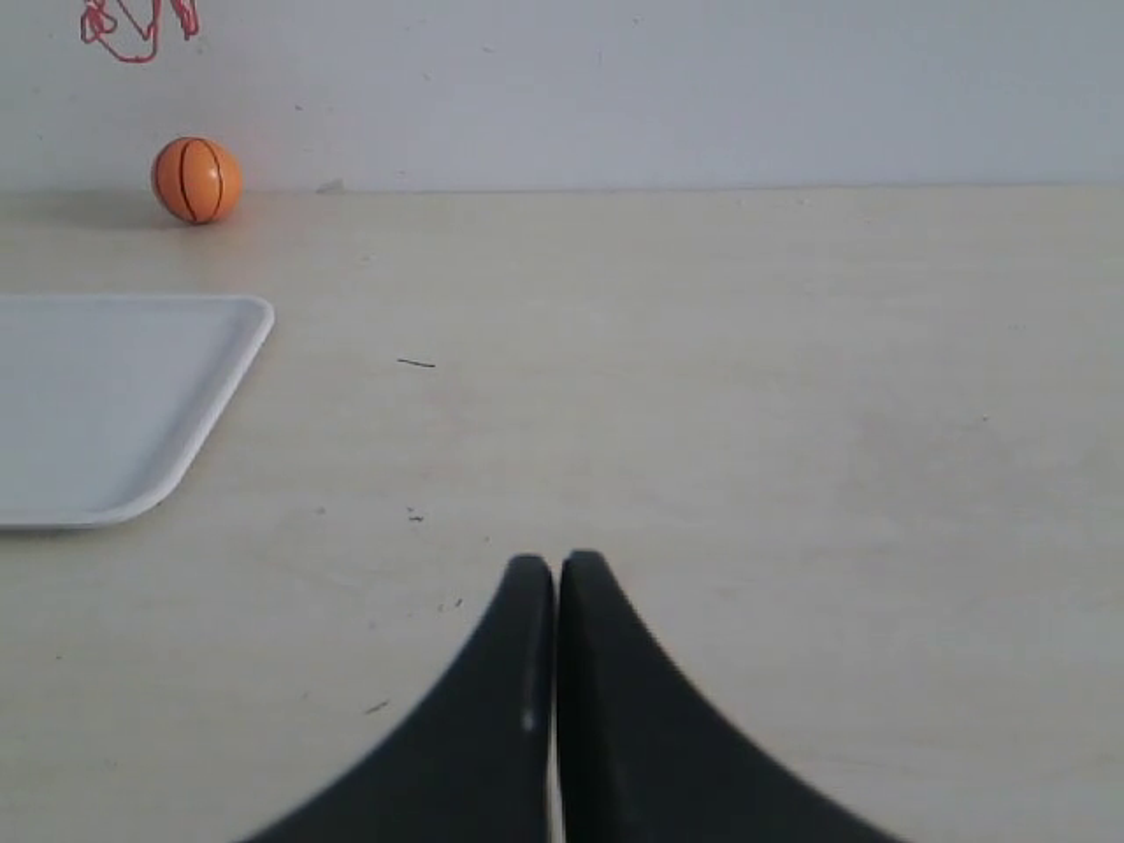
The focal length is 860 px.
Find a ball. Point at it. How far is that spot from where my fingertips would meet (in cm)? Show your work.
Where the fingertips would meet: at (555, 616), depth ≈ 12.0 cm
Ball: at (195, 178), depth ≈ 60.1 cm
Forward = object depth - fingertip depth = 60.1 - 12.0 = 48.1 cm
Right of the fingertips ≈ -25.0 cm
Down from the fingertips ≈ -17.6 cm
Straight-line distance = sqrt(forward^2 + right^2 + down^2) = sqrt(48.1^2 + (-25.0)^2 + (-17.6)^2) = 57.0 cm
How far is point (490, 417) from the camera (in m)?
0.435
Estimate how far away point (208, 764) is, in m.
0.288
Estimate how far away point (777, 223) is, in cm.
60.7
